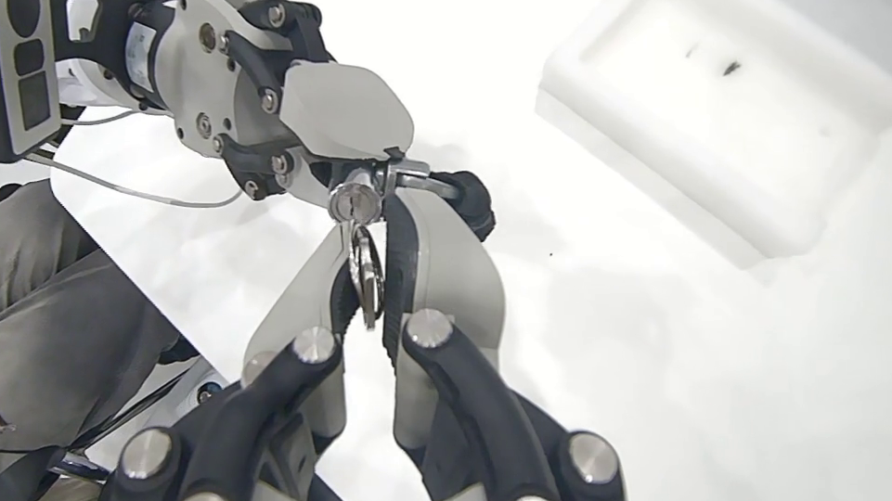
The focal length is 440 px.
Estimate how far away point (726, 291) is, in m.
0.37
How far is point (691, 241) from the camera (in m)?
0.38
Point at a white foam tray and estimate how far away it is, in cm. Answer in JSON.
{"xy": [737, 214], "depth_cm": 34.8}
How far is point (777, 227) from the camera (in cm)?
32.6
